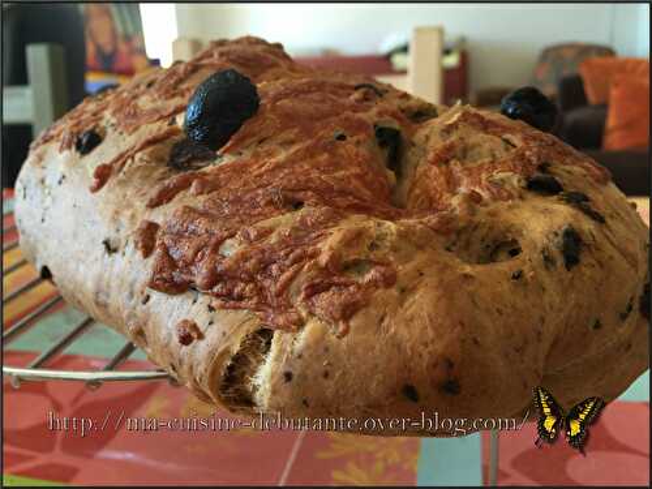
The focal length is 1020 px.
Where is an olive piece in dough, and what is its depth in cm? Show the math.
Position in the image: (530, 108)
Endpoints: (503, 98), (556, 119)
Size in pixels = √((556 − 503)² + (119 − 98)²) = 57 px
Physical size ≈ 2.1 cm
Distance from the camera = focal length × physical size / size in pixels = 1020 × 2.1 / 57 = 37.6 cm
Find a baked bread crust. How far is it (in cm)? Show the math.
Position in the image: (339, 247)
Endpoints: (16, 189), (637, 299)
Size in pixels = √((637 − 16)² + (299 − 189)²) = 631 px
Physical size ≈ 20.0 cm
Distance from the camera = focal length × physical size / size in pixels = 1020 × 20.0 / 631 = 32.3 cm
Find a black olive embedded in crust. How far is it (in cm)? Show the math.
Position in the image: (221, 108)
Endpoints: (193, 140), (245, 77)
Size in pixels = √((245 − 193)² + (140 − 77)²) = 82 px
Physical size ≈ 2.7 cm
Distance from the camera = focal length × physical size / size in pixels = 1020 × 2.7 / 82 = 33.6 cm
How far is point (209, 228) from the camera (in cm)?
32.3
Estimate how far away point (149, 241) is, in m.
0.339
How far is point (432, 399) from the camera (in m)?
0.290
